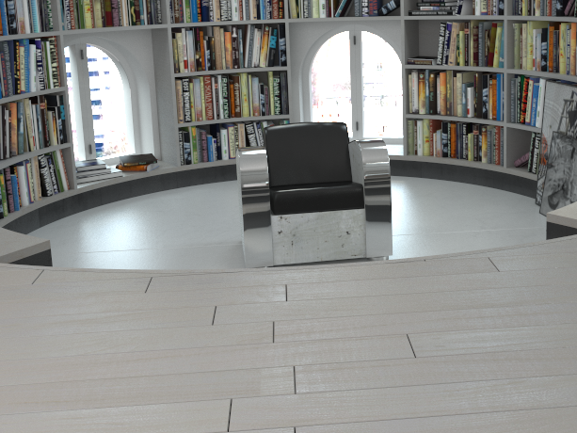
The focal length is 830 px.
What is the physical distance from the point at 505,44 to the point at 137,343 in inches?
176

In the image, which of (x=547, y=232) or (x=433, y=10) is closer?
(x=547, y=232)

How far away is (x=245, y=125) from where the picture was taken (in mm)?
6822

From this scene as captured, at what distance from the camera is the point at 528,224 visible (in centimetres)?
522

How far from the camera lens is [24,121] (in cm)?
560

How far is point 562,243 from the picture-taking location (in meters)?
2.61

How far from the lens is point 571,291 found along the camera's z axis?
221 cm

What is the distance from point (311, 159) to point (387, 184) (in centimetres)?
59

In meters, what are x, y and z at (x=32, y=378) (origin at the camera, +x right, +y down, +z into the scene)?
(-0.56, 0.35, 1.91)

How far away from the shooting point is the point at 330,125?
5.04 meters

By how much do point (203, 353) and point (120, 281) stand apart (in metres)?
0.60

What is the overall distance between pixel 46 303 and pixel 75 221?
11.8 feet

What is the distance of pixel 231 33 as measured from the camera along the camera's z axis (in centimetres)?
660

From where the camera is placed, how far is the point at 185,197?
6.37 m

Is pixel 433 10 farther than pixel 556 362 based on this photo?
Yes

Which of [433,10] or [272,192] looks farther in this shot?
[433,10]

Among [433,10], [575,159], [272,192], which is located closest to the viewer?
[272,192]

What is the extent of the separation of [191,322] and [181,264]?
268 cm

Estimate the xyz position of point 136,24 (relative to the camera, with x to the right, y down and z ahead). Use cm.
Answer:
(-114, -144, 627)

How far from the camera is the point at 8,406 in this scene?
5.88 feet

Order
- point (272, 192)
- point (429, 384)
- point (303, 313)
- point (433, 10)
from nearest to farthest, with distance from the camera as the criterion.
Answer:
point (429, 384)
point (303, 313)
point (272, 192)
point (433, 10)

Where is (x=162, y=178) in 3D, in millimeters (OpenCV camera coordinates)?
(-974, -301, 6569)

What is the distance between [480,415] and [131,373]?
2.52 ft
